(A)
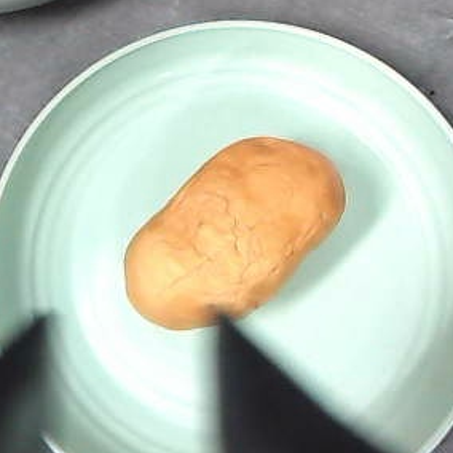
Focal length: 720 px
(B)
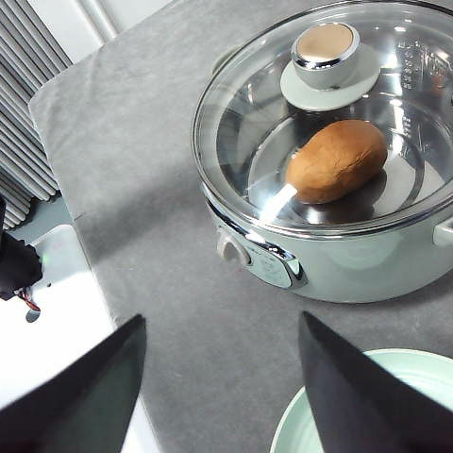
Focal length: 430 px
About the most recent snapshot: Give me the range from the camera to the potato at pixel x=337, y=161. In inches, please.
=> 13.9 inches
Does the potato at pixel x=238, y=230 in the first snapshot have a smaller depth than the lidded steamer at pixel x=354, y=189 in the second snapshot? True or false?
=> true
